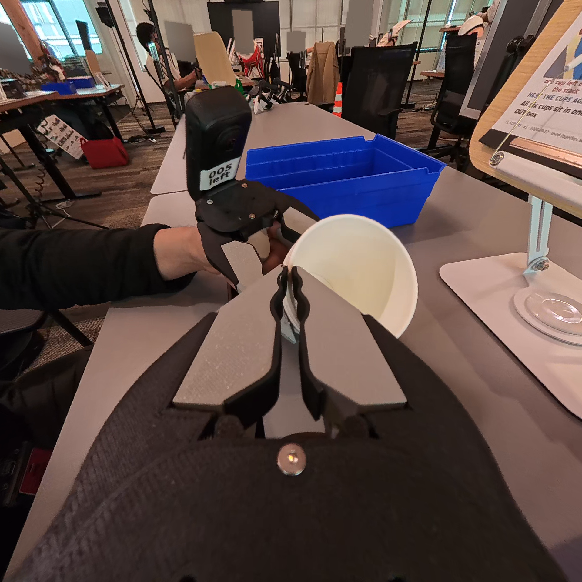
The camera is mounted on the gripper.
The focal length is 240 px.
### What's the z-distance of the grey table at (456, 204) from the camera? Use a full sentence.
Seen from the camera, the grey table at (456, 204) lies at a depth of 49.1 centimetres.

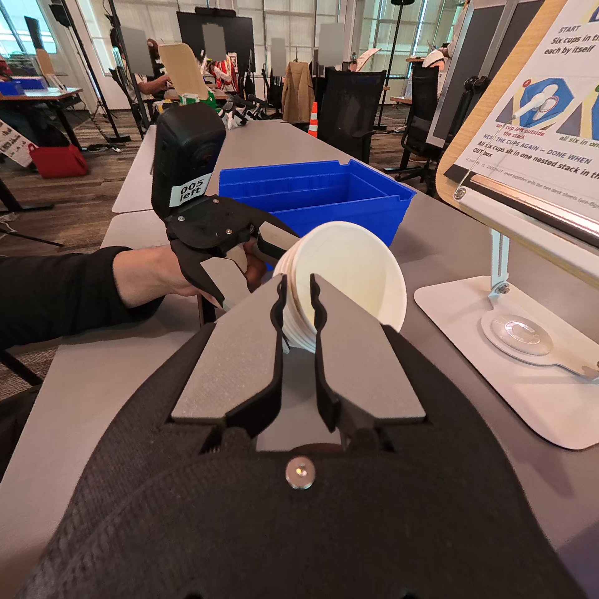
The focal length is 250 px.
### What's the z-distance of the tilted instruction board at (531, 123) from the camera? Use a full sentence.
Seen from the camera, the tilted instruction board at (531, 123) lies at a depth of 22.8 centimetres.

